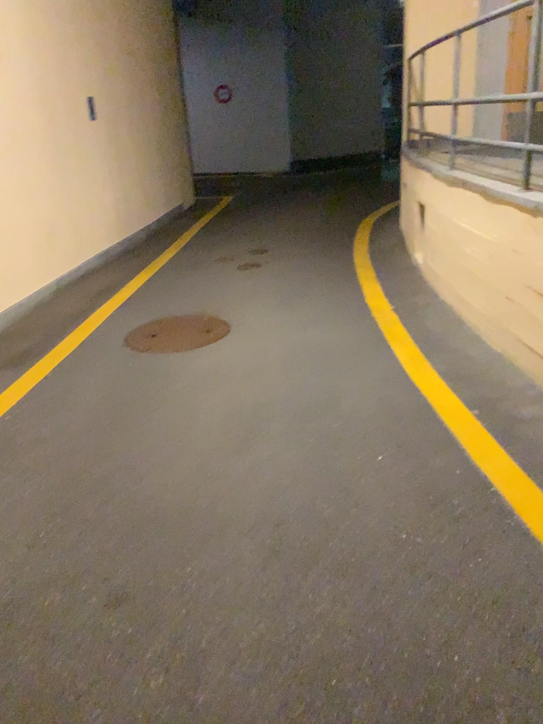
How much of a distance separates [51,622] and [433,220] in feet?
12.0

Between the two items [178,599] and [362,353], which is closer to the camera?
[178,599]

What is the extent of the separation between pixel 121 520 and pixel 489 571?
1338 millimetres

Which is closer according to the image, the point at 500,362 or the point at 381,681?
the point at 381,681

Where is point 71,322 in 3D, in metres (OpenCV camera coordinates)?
(-1.54, -0.24, 4.64)

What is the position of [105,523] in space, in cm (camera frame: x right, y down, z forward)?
(-64, 65, 231)

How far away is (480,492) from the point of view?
2316 millimetres

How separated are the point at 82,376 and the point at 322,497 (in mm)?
2002

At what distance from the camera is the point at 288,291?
5.00 metres

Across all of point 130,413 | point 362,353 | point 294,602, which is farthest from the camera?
point 362,353

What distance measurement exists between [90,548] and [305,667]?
0.93 m

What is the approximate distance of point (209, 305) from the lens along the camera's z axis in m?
4.84

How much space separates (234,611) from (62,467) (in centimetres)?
125

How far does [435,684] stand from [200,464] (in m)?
1.37

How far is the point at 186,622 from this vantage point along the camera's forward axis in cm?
182

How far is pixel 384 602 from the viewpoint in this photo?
1.84 meters

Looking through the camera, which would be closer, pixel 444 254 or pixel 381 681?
pixel 381 681

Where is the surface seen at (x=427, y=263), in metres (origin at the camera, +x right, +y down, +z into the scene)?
(1.23, -0.72, 4.72)

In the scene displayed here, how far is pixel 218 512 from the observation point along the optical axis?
232 centimetres

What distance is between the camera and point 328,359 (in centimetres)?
364

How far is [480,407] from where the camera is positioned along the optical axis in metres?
2.92

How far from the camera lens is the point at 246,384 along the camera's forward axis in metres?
3.40

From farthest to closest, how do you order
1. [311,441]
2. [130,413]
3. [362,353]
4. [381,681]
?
1. [362,353]
2. [130,413]
3. [311,441]
4. [381,681]
